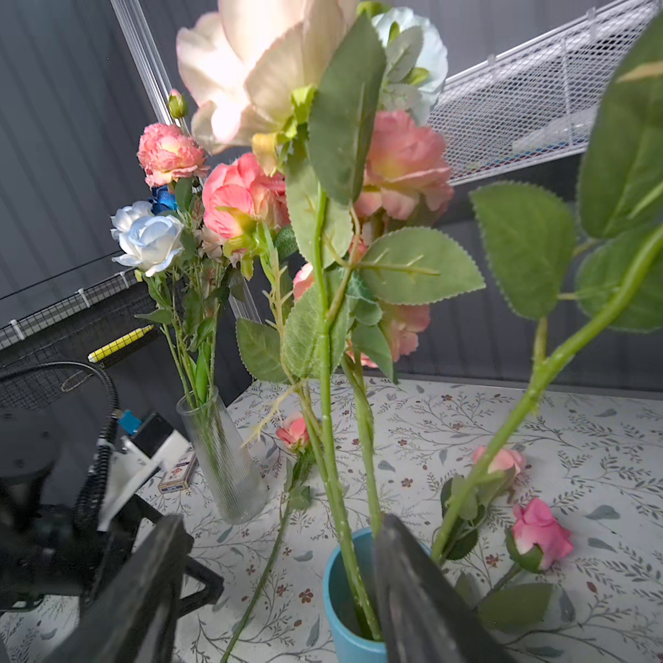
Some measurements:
If the gripper moves left in the camera's view, relative to the bright pink rose located at <408, 171> is it heading away from it or toward it? Away from it.
For a loop over y counting down from height-1 in top-left-origin pixel coordinates, which is reached first, the flower located at <257, 49> or the bright pink rose located at <408, 171>? The bright pink rose.
Between the claim that the bright pink rose located at <408, 171> is further left than the flower located at <257, 49> and the claim that the flower located at <257, 49> is further left than the bright pink rose located at <408, 171>, which is correct, the second claim or the first claim? The second claim.
A person facing the same way as the camera: which side of the flower located at <257, 49> is the green leaf located at <522, 217> on for them, left or right? Right.
If a cord tied at the lens exactly reached the bright pink rose located at <408, 171>, would it be too short for the green leaf located at <522, 217>? No.
Would tapping the green leaf located at <522, 217> from the right move it closer to the middle of the image? Yes.
